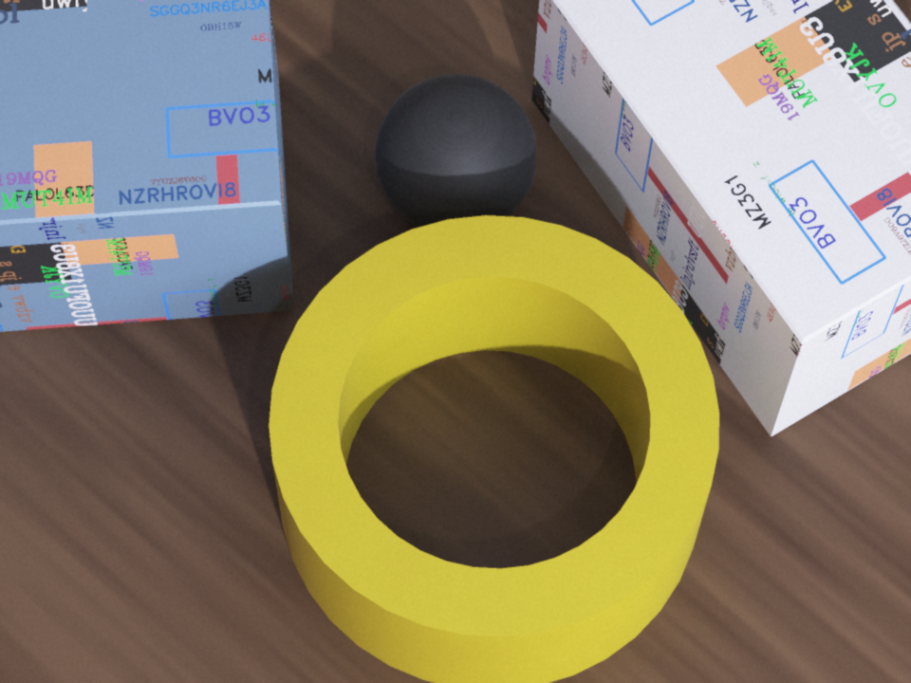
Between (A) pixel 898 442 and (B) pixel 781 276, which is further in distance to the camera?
(A) pixel 898 442

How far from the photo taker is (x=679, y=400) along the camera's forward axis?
0.655 metres

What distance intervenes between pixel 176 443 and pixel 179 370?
0.067 ft

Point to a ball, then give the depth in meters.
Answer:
[455,151], 0.688 meters

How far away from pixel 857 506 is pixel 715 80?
118 mm

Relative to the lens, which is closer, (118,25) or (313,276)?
(118,25)

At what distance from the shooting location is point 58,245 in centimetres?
66.5

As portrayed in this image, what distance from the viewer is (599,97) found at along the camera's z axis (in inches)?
26.98

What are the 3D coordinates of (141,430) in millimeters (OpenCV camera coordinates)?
(-82, 23, 702)

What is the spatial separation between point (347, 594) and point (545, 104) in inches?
6.30

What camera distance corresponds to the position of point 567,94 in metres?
0.708

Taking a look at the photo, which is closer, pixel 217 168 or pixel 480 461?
pixel 217 168

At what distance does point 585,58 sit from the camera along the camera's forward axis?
0.679m

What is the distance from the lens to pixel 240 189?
0.655m

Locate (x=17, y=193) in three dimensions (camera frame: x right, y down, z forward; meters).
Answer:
(-0.107, -0.036, 0.654)

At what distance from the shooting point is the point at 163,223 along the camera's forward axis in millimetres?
658

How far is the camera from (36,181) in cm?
65.5

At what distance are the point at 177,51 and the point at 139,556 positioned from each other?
0.129 m
